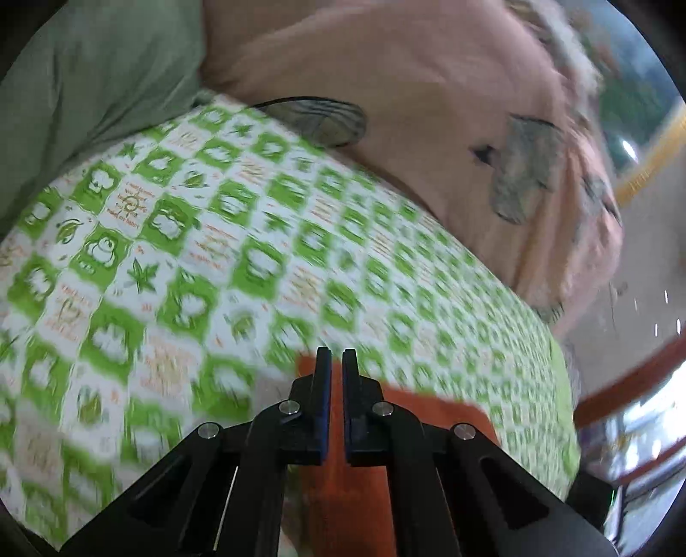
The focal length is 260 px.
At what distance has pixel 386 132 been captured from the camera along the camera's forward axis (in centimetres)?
28.9

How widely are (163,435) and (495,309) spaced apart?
0.546 meters

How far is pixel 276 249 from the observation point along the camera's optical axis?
0.217m

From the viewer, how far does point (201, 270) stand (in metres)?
0.176

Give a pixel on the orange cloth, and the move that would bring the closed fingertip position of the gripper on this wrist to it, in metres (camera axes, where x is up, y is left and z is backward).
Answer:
[428, 411], offset (-0.088, -0.090, -0.102)

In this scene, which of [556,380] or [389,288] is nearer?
[389,288]

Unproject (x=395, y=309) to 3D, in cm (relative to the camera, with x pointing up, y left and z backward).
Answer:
(-2.3, -6.2, -28.2)

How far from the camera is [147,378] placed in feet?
0.408

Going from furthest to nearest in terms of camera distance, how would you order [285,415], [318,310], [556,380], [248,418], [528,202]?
[556,380], [528,202], [318,310], [248,418], [285,415]

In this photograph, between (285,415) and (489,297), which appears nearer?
(285,415)

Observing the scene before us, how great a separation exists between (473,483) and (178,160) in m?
0.281

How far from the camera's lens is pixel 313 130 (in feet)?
0.976

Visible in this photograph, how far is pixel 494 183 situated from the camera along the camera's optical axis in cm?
32.6

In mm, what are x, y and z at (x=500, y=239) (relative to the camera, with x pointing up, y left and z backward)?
(90, -299, -418)

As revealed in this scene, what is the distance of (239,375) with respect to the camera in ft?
0.532

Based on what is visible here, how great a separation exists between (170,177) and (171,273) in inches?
3.50

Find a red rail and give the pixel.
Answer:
(621, 385)

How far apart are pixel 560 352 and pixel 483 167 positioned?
2.456 ft

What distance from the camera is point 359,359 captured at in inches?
8.98
